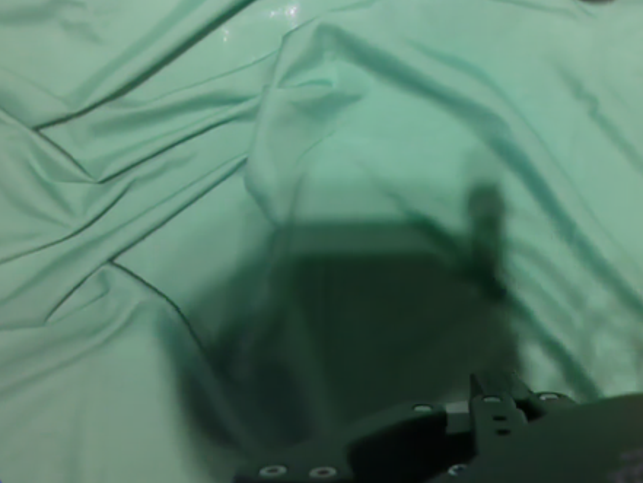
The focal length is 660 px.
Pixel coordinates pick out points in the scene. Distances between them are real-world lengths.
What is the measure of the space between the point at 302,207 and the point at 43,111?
0.504 ft

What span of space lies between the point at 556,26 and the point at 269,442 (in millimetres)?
320

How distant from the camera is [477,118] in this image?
40.2 centimetres

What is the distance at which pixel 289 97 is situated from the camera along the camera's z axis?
0.382 meters

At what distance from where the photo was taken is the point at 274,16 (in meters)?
0.384

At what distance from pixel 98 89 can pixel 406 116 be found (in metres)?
0.177

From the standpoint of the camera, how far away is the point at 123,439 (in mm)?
430

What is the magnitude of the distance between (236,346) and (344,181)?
0.406 ft

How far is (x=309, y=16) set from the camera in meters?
0.384

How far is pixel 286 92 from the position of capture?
381mm

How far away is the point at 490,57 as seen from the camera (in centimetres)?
39.4

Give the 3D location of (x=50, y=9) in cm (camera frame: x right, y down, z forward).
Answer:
(-14.7, -12.7, 37.7)

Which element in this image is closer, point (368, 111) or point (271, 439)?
point (368, 111)

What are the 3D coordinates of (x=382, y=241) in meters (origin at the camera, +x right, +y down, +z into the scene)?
(0.039, 0.000, 0.416)

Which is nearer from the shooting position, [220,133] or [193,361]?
[220,133]

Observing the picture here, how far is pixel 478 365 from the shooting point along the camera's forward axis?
1.430 ft

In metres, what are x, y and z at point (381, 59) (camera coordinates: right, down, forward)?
(0.035, -0.108, 0.388)

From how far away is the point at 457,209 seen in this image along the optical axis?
414 millimetres

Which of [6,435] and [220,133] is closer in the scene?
[220,133]

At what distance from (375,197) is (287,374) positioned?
12.6 cm

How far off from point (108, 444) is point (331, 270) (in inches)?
6.94
